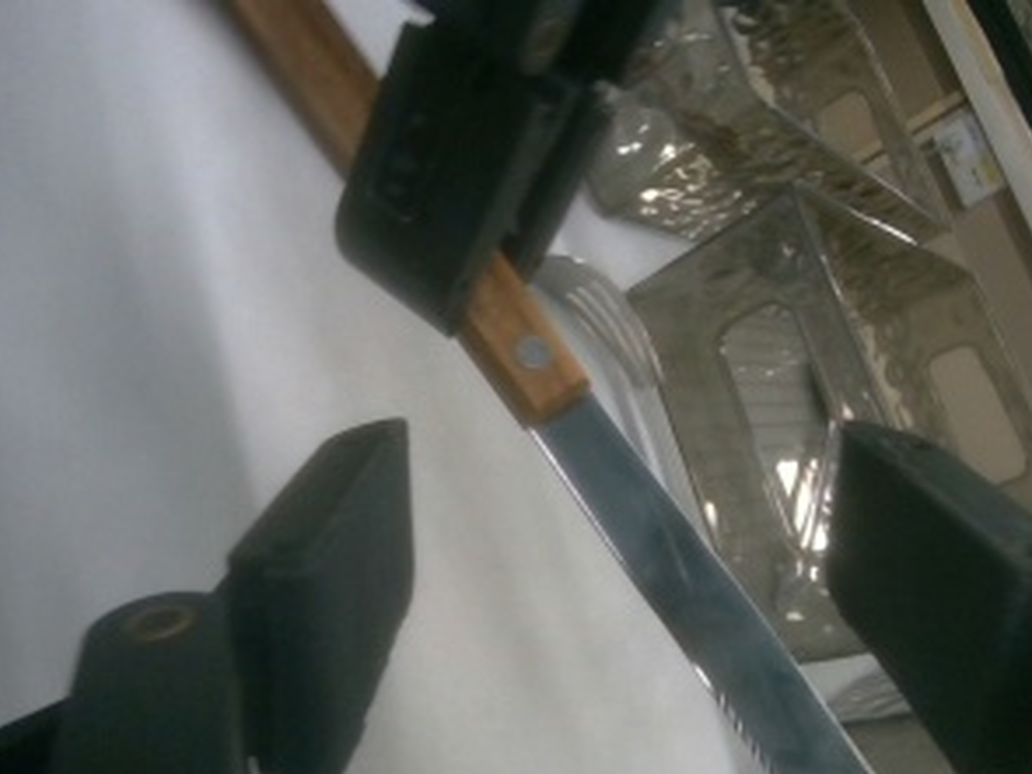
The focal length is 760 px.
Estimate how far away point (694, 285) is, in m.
0.273
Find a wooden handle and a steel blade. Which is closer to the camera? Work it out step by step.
Wooden handle: at (512, 344), depth ≈ 12.3 cm
Steel blade: at (785, 726), depth ≈ 9.1 cm
Comparison: 9.1 < 12.3
Closer to the camera: steel blade
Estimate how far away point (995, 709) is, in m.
0.072
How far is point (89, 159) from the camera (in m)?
0.161
